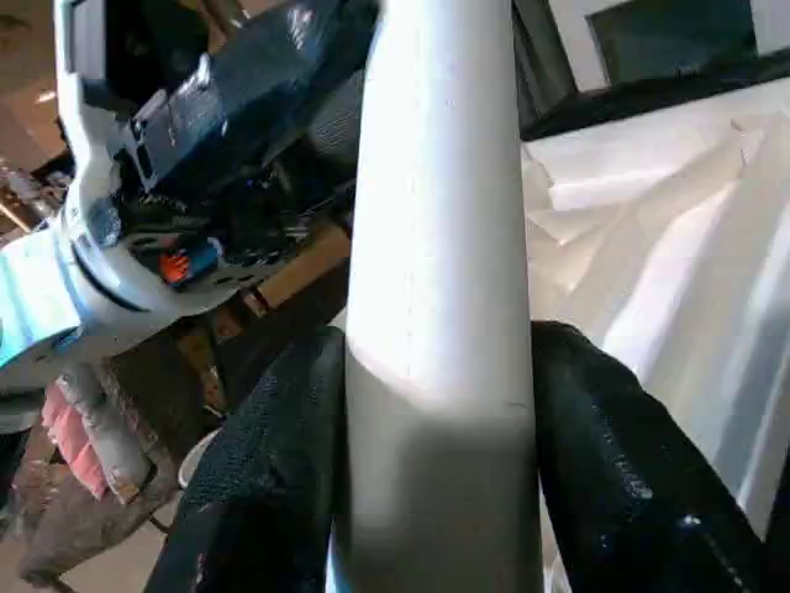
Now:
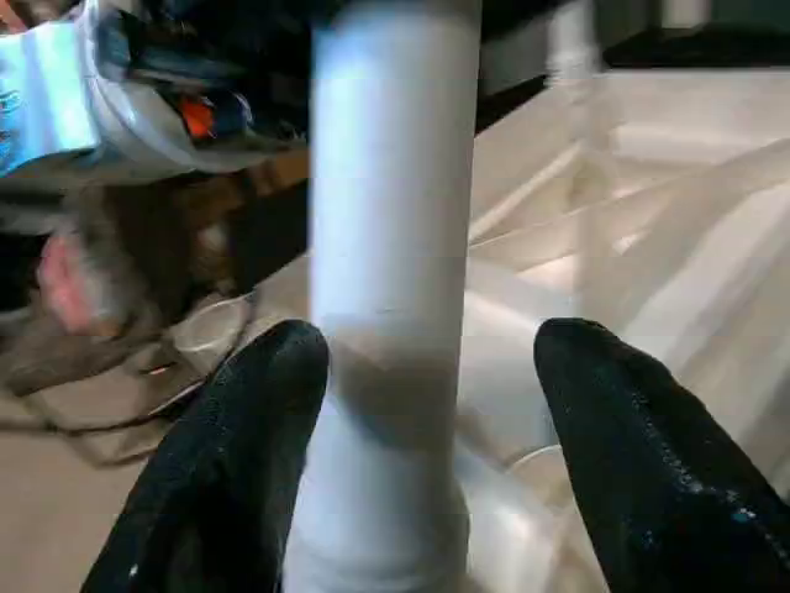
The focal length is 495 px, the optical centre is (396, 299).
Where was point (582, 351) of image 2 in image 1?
on the gripper
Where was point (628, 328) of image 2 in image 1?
hidden
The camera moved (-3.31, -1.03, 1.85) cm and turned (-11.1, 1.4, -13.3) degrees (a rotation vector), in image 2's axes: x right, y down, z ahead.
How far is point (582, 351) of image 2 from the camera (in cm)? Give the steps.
Match in image 1: it moves with the camera, so can't triangulate
Estimated depth ≈ 8.7 cm
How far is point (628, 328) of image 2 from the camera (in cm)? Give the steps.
Match in image 1: hidden, so can't triangulate
Estimated depth ≈ 31.2 cm
